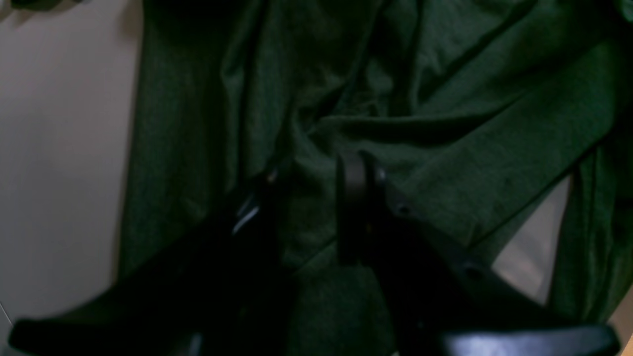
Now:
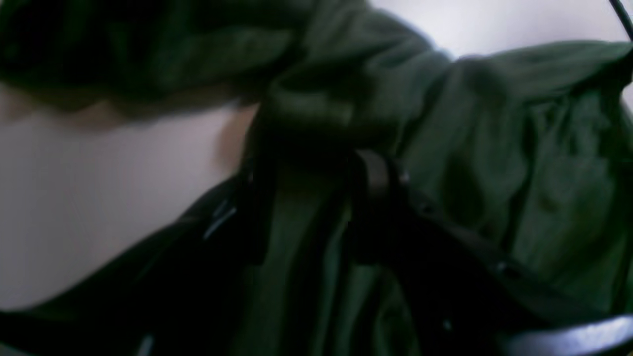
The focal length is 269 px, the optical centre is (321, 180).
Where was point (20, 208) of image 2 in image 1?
[20, 64]
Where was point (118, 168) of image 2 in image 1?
[81, 32]
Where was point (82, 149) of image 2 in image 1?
[56, 22]
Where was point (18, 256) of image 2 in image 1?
[22, 94]
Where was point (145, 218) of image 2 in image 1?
[103, 63]
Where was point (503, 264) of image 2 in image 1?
on the gripper
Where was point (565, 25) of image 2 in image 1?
out of view
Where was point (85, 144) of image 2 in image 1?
[57, 18]
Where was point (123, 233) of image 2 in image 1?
[88, 74]
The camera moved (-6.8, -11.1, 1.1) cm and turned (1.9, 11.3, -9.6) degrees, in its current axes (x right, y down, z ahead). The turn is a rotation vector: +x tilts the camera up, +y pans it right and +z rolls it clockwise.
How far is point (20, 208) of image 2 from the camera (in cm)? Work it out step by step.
In image 1: (20, 64)
Lens distortion: too large to triangulate
Estimated depth ≈ 11.3 cm
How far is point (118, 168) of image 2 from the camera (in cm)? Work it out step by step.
In image 1: (81, 32)
Lens distortion: small
Corrected for the turn = (81, 32) rotated by (-1.9, -11.3, 9.6) degrees = (8, -38)
Parallax in y = -38 - 168 = -206 px
Pixels from centre = -38 - 180 = -218 px
Depth = (focal length · move down - pixels from centre · move ahead) / parallax = (269 · (-11.1) - (-218) · 1.1) / (-206) = (-2985.9 - (-239.8)) / (-206) = -2746.1 / (-206) = 13.3 cm
